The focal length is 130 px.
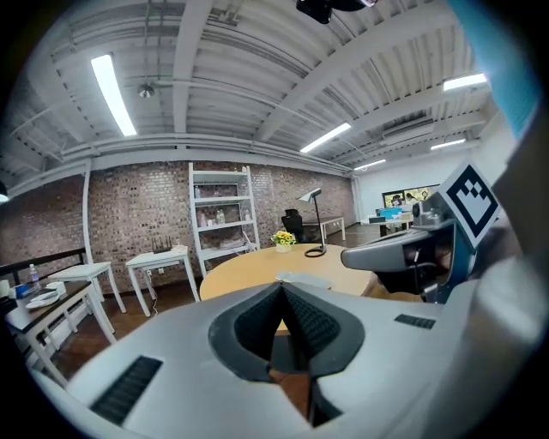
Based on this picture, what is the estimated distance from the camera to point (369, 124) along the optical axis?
7.119 feet

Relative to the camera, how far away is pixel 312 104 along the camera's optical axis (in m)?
1.962

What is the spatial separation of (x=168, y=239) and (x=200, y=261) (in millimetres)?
915

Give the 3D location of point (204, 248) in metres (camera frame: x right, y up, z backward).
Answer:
(-1.407, -0.646, -2.289)

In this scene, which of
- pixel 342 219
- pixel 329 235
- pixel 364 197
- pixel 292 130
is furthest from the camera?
pixel 364 197

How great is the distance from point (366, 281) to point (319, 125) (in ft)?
8.463

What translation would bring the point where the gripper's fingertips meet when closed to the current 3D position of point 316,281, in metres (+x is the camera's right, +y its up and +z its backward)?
(0.167, -0.240, -0.411)

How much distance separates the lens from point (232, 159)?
2.730 metres

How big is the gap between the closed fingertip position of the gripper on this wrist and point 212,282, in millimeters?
731

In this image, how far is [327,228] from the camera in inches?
180.15

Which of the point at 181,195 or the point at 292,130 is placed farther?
the point at 292,130

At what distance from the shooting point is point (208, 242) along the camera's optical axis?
92.54 inches

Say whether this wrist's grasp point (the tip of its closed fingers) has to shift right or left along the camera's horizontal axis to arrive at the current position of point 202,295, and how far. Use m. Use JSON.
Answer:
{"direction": "left", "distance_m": 0.361}

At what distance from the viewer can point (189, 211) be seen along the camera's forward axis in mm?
2186

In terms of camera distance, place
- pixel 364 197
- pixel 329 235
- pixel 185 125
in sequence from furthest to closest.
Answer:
pixel 364 197 → pixel 329 235 → pixel 185 125

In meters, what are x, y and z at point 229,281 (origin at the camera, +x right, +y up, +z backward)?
(-0.264, -0.370, -0.650)

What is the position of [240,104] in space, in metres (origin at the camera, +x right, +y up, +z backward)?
(-0.621, 1.890, -1.768)

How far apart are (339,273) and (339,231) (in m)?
4.936

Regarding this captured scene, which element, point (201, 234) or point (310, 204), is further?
point (310, 204)

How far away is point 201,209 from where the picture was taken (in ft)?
7.603

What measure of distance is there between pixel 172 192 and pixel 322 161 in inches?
165.95

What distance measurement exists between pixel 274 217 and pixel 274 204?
33.1 centimetres

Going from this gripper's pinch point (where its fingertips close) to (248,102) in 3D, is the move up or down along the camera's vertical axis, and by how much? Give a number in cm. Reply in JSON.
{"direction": "up", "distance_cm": 196.7}

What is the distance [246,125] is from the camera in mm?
2390

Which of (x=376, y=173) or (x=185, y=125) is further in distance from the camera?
(x=376, y=173)

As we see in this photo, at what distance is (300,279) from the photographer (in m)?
0.558

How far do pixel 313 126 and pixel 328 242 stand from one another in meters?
3.278
